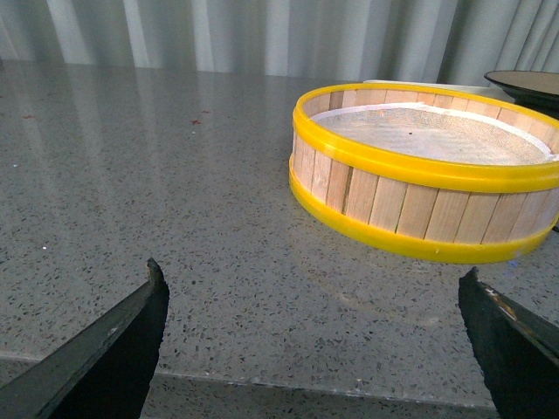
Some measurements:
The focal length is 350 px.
**Question:** Along the gripper's forward direction, how far do the fingertips have left to the steamer basket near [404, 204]? No need to be exact. Reply in plain English.
**Answer:** To be level with the steamer basket, the gripper must still advance 11 cm.

**Question:** Is the robot's tool lined up with the steamer basket, allowing 3 cm of error?
**Answer:** No

